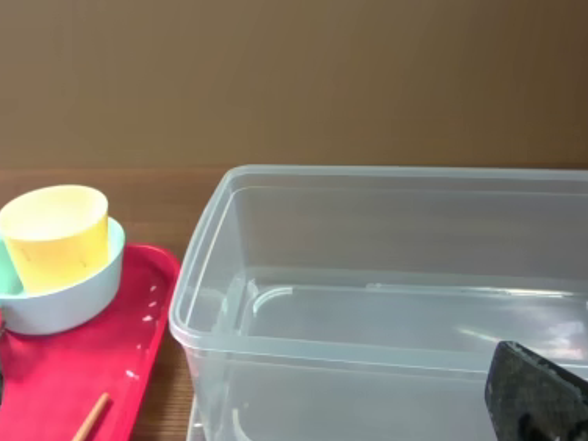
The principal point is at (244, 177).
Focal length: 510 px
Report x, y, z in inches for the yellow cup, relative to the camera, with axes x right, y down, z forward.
(-5.3, 1.2, 14.1)
